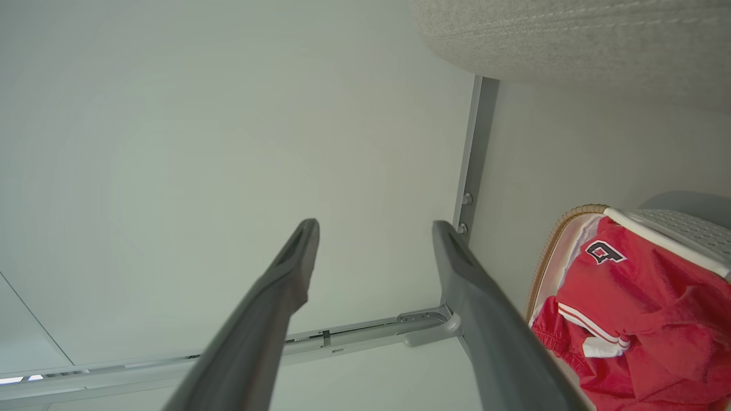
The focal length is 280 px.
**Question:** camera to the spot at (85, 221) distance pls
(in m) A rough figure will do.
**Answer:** 0.64 meters.

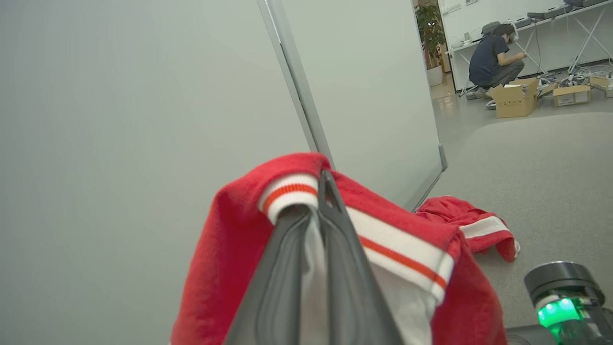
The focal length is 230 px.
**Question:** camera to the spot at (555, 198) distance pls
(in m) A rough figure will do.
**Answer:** 0.50 meters.

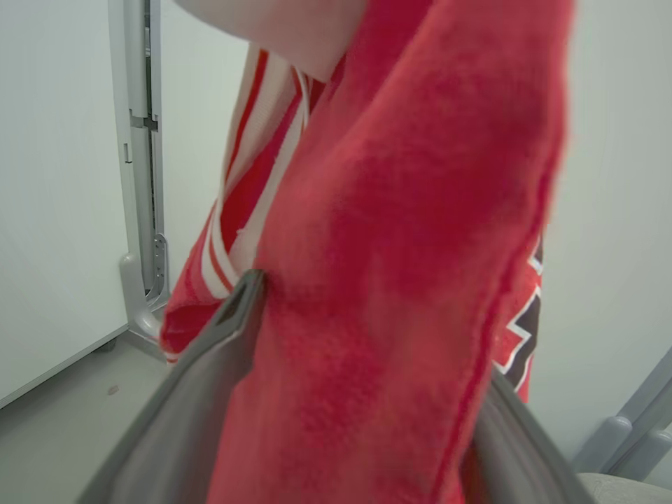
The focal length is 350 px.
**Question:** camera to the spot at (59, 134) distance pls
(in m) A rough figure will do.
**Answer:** 0.51 meters.

